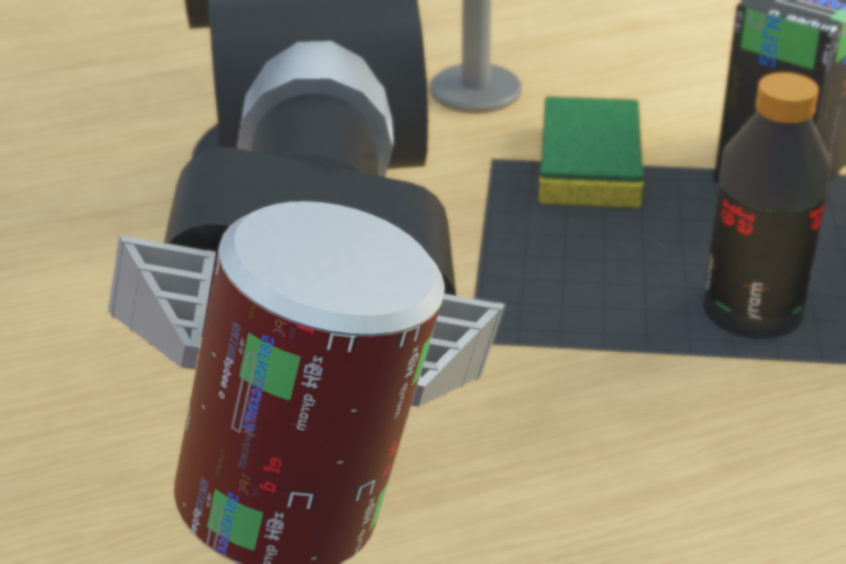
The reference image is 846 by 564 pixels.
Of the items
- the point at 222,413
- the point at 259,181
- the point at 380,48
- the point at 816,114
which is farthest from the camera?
the point at 816,114

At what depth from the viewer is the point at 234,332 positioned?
0.441 m

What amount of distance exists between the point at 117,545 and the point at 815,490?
347 millimetres

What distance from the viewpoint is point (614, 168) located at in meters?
0.908

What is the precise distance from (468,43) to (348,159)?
0.455 metres

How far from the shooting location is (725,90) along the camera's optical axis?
2.953 ft

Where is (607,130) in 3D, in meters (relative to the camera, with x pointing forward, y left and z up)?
(0.947, -0.124, 0.101)

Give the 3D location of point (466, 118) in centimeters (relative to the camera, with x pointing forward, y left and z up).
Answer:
(101.4, -3.1, 11.7)

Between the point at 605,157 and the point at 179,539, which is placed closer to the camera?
the point at 179,539

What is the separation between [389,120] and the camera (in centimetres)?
64.6

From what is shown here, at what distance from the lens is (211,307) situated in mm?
455

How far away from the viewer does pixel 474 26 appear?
3.285 feet

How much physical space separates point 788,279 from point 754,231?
1.53 inches

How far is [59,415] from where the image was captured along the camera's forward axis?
2.504ft

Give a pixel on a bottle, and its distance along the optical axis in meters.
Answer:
[768,214], 0.758 meters

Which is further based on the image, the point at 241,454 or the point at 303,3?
the point at 303,3

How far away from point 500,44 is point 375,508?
0.673 metres

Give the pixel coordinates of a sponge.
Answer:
(591, 152)

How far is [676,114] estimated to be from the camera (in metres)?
1.015
